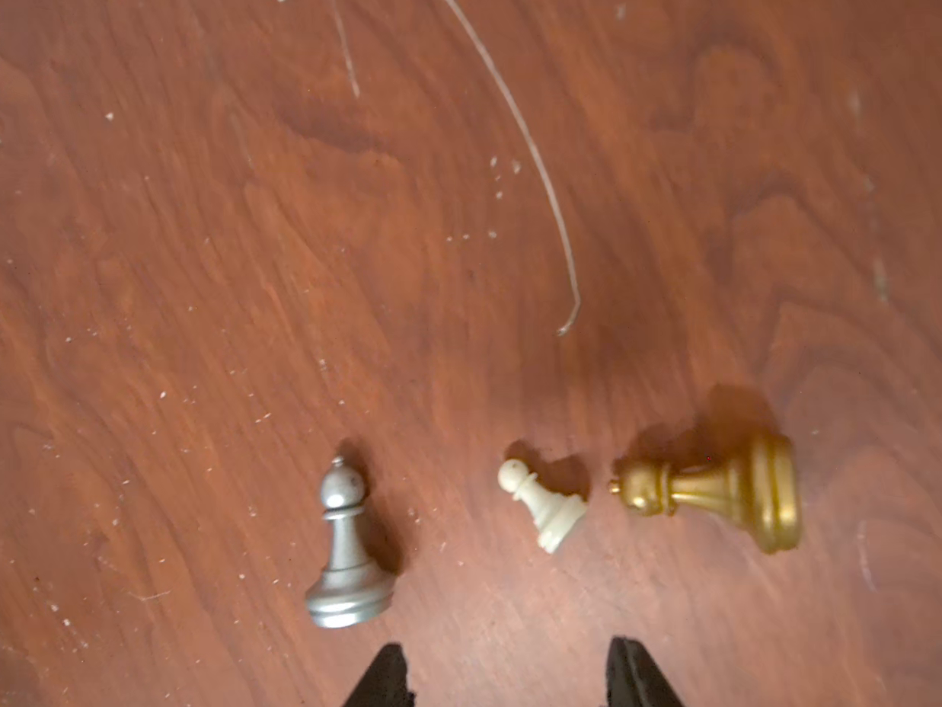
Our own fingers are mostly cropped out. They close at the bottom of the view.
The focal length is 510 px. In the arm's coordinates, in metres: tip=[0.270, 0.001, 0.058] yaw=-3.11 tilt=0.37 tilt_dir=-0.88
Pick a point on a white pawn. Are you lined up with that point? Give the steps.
White pawn: pixel (557, 510)
Where the gripper would land: (560, 550)
Error right in the picture ~ 0.002 m
Error up in the picture ~ 0.016 m
Picture right, in the arm's axes = (cos(yaw), sin(yaw)) = (cos(-3.11), sin(-3.11)) = (-1.000, -0.032)
Picture up, in the arm's axes = (-sin(yaw), cos(yaw)) = (0.032, -1.000)
Move = error right * picture right + error up * picture up = 0.002 * (-1.000, -0.032) + 0.016 * (0.032, -1.000) = (-0.001, -0.016) m
Goal = tip + move = (0.270, 0.001) + (-0.001, -0.016) = (0.269, -0.015) m
Length of the move = sqrt((-0.001)**2 + (-0.016)**2) = 0.016 m
Lined up (within 0.02 m)? 0.016 < 0.02, so yes
